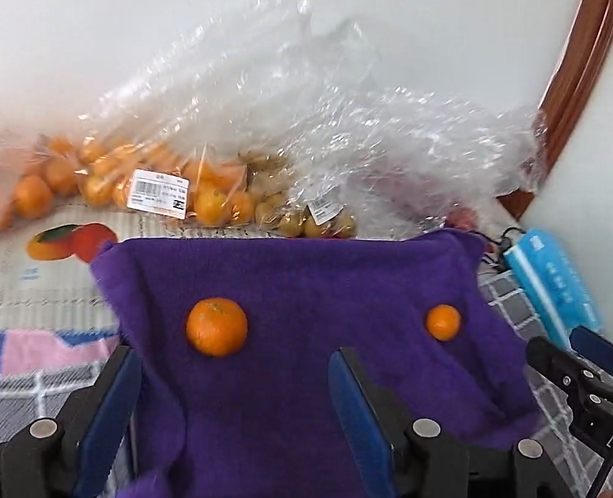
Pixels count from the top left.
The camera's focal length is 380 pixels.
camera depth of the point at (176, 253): 271 mm
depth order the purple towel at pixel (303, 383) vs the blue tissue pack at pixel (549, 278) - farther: the blue tissue pack
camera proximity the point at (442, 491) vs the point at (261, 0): the point at (442, 491)
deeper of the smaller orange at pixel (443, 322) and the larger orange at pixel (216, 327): the smaller orange
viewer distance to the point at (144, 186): 315 mm
